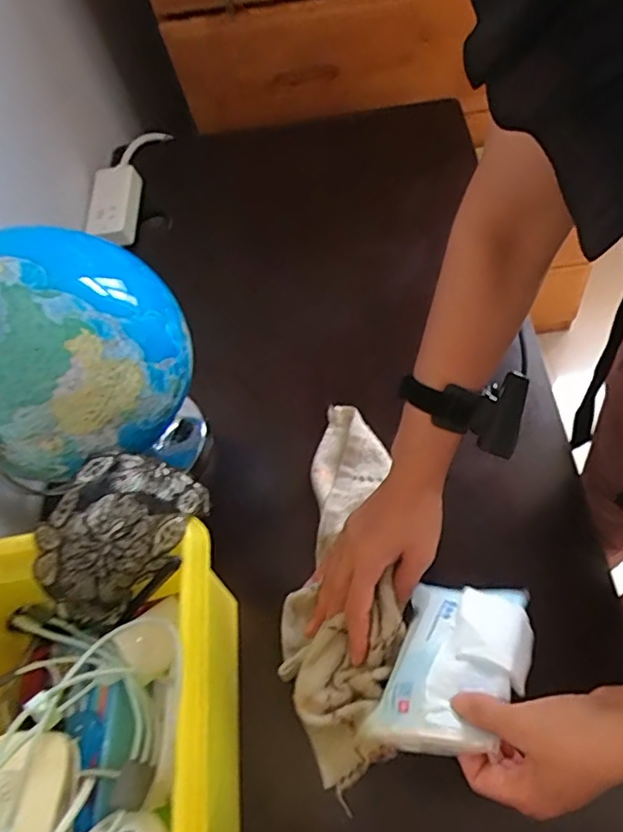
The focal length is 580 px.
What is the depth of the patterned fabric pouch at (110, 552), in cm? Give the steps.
Edges: (157, 458), (64, 619)
True span ≈ 12.8 cm
Span in the image = √((157 − 64)² + (619 − 458)²) = 186 px
Distance from the camera = focal length × true span ÷ span in the image = 580 × 12.8 ÷ 186 = 39.9 cm
